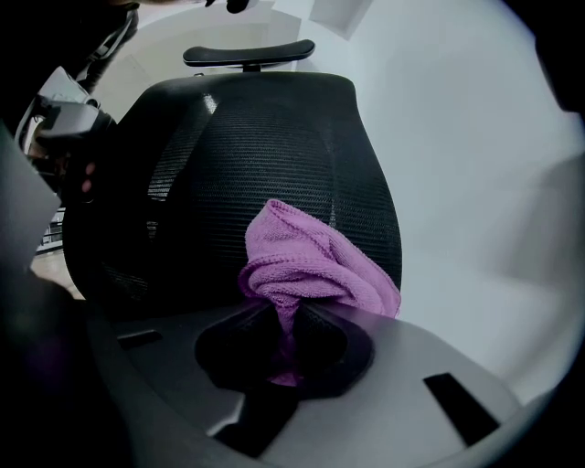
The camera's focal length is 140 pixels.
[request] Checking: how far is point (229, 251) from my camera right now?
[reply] 0.10 meters.
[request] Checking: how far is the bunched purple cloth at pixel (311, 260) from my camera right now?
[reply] 0.09 meters.
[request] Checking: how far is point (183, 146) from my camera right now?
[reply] 0.12 meters.
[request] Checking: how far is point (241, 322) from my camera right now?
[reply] 0.06 meters.
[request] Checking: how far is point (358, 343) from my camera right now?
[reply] 0.04 meters.
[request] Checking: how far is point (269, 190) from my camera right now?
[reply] 0.11 meters.
